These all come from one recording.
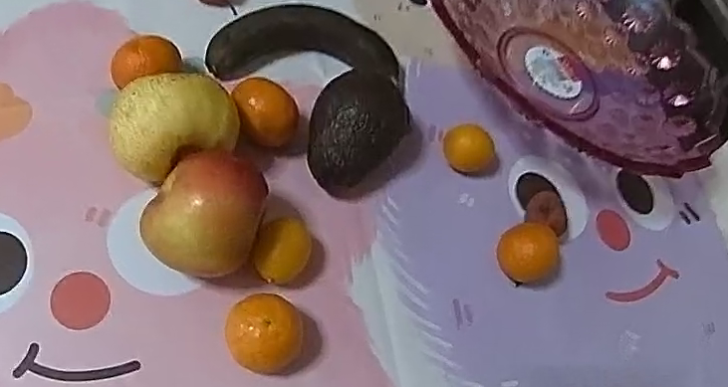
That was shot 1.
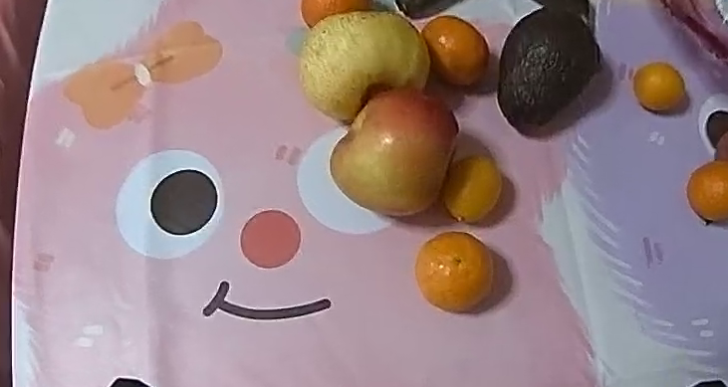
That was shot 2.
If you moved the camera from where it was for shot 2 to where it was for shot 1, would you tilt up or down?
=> up
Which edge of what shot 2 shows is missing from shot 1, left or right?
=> left
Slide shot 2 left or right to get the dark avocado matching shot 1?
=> left
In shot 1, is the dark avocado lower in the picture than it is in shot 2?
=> yes
